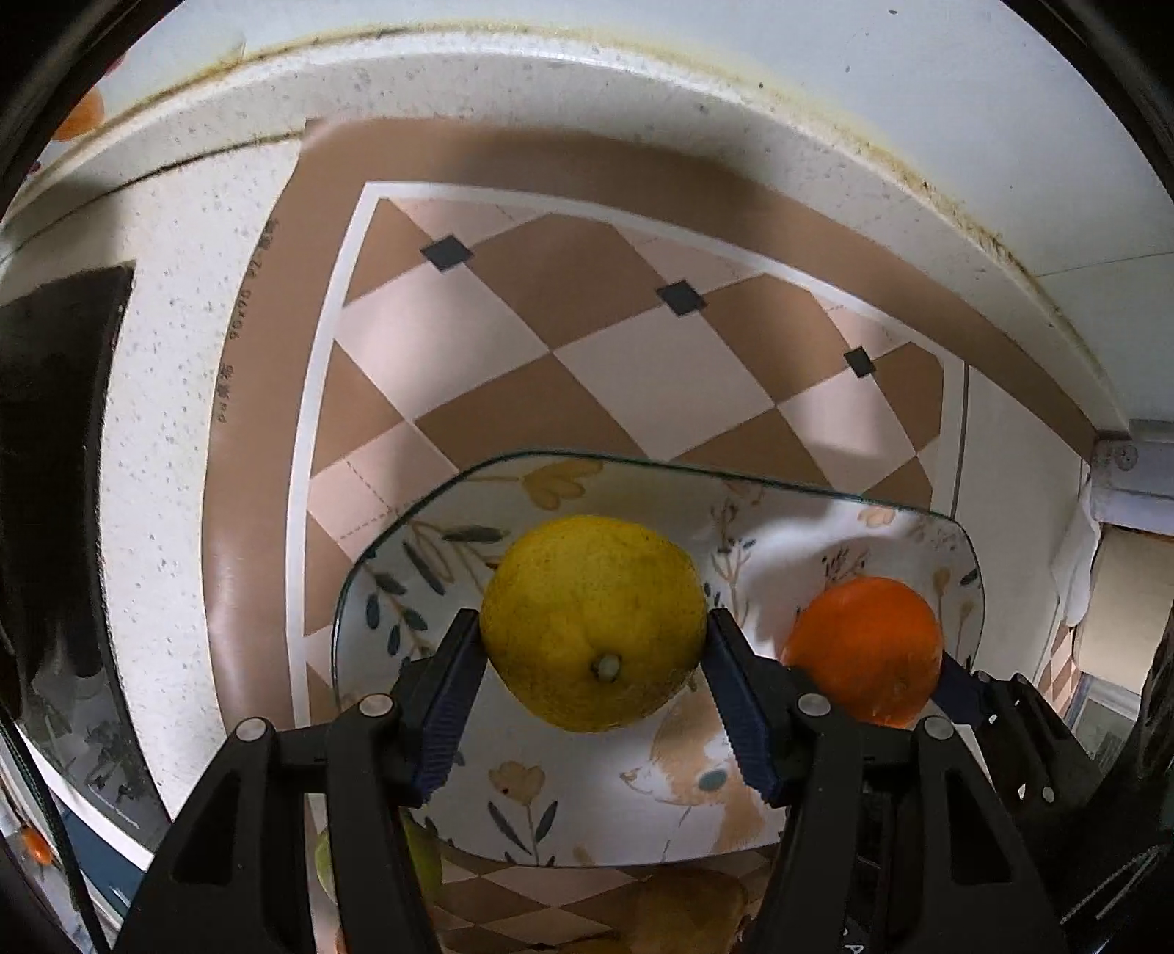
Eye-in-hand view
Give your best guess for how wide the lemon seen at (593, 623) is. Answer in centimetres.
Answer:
About 5.3 centimetres
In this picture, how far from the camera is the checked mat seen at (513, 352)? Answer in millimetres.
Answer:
About 141 millimetres
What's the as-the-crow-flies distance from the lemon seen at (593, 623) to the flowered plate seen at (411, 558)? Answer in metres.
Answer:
About 0.060 metres
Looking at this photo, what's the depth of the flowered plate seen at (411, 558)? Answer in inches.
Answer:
About 4.8 inches
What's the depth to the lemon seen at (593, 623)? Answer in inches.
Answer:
About 3.7 inches
